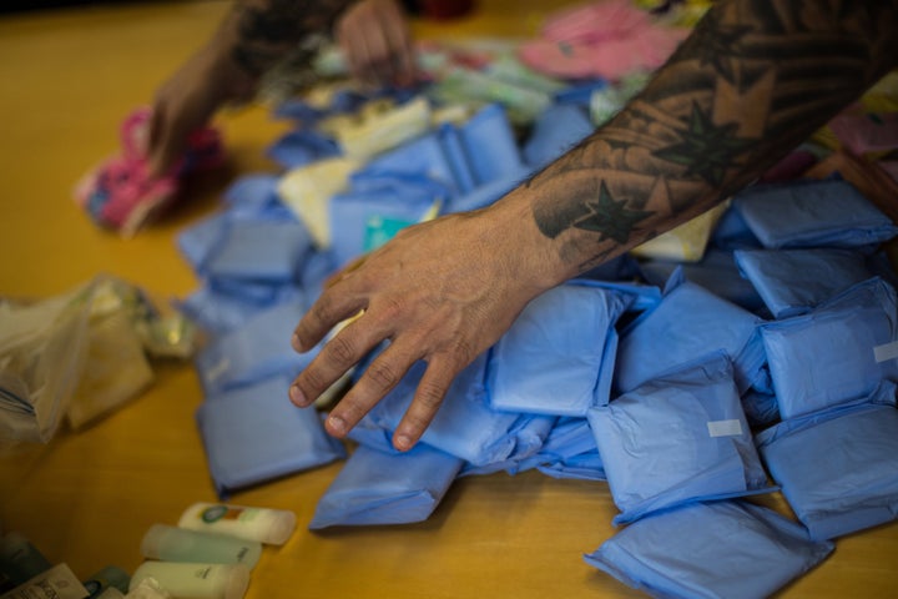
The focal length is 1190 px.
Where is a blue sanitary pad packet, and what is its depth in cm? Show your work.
Position in the image: (677, 441)
Edge pixels: (605, 468), (743, 416)
Size in the image = √((743 - 605)² + (468 - 416)²) = 147 px
True size ≈ 9.0 cm
Distance = focal length · true size / size in the image = 1190 · 9.0 / 147 = 72.9 cm
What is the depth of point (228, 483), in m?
0.814
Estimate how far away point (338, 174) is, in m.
1.048
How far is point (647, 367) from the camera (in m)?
0.771
